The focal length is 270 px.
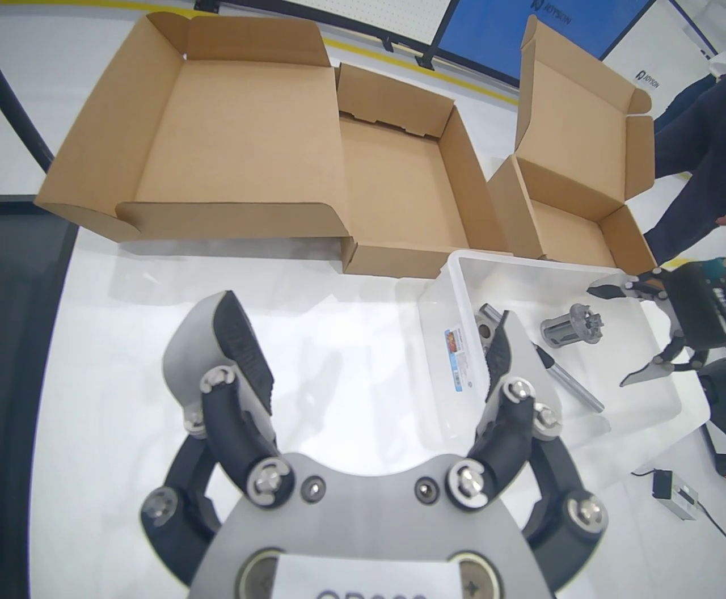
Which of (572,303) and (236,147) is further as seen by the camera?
(572,303)

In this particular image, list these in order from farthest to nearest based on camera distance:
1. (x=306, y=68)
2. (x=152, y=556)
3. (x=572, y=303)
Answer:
(x=572, y=303), (x=306, y=68), (x=152, y=556)

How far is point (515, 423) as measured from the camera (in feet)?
0.24

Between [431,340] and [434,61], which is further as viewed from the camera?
[434,61]

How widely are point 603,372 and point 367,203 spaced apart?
1.476 ft

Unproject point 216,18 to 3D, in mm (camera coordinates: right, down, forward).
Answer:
(-195, -368, 323)

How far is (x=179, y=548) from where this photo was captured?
0.06 metres

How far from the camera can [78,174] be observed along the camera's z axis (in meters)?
0.21

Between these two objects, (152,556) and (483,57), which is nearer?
(152,556)

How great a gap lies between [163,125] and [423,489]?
0.43m

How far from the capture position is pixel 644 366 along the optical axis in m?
0.32

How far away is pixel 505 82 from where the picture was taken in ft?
7.23

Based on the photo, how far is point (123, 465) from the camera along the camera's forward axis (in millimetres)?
209

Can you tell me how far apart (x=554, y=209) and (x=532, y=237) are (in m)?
0.24

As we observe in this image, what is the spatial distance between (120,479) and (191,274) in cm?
19.2

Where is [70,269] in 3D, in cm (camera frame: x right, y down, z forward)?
(-29.1, -3.0, 24.9)

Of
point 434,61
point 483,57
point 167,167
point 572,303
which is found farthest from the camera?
point 483,57

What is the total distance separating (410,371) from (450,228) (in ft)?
0.78

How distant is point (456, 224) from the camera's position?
1.412 feet

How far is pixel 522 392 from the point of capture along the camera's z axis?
0.265 feet

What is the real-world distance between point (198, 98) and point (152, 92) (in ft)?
0.16

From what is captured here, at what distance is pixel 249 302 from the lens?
292 millimetres

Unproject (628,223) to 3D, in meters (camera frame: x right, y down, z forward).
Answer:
(0.545, -0.160, 0.526)
